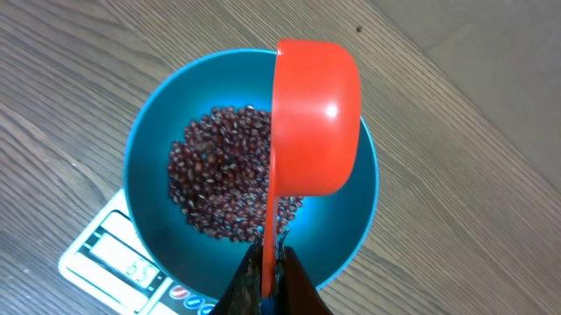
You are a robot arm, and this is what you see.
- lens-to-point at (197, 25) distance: 29.2 cm
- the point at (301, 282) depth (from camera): 6.8 cm
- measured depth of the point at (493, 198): 37.6 cm
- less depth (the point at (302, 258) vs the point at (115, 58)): the point at (302, 258)
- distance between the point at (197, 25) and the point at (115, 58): 8.6 cm
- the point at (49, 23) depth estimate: 25.1 cm
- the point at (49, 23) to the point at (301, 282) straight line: 31.6 cm
